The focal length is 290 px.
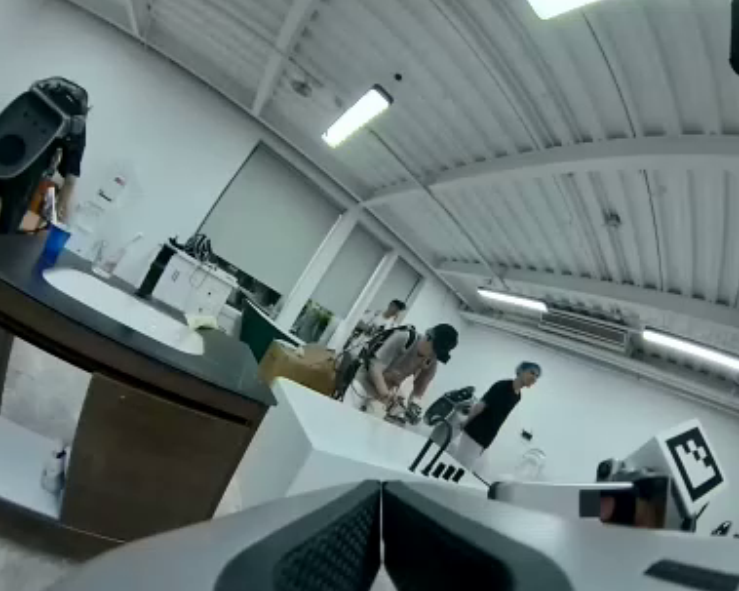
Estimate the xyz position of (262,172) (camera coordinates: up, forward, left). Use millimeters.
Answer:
(1735, 3916, 1473)

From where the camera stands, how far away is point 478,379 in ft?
16.090

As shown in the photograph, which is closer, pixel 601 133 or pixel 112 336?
pixel 112 336

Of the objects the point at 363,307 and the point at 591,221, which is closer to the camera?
the point at 591,221

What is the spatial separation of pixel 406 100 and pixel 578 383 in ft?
13.815

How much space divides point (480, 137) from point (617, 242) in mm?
1553

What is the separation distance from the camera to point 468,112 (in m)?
2.125

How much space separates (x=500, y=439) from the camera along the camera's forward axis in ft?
13.481

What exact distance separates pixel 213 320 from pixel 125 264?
3.322 m

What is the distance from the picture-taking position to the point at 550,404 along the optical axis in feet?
12.519

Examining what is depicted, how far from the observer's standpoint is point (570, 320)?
3718 millimetres

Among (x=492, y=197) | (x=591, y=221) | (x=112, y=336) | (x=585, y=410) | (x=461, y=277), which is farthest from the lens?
(x=461, y=277)

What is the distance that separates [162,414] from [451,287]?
514.1cm

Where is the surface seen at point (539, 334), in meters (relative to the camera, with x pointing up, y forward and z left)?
(-0.547, 4.158, -2.622)

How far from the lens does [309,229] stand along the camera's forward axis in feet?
14.411

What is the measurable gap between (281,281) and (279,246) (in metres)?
0.515

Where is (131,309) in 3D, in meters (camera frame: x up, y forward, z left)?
(-0.017, 0.658, 0.625)

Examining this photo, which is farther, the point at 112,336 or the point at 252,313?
the point at 252,313

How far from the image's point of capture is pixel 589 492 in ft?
0.487

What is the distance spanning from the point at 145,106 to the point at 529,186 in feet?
14.458

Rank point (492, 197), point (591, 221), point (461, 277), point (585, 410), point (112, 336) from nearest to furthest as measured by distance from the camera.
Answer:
point (112, 336) → point (591, 221) → point (492, 197) → point (585, 410) → point (461, 277)

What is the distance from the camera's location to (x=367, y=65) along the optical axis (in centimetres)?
218.5

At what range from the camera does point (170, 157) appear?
3.208 meters
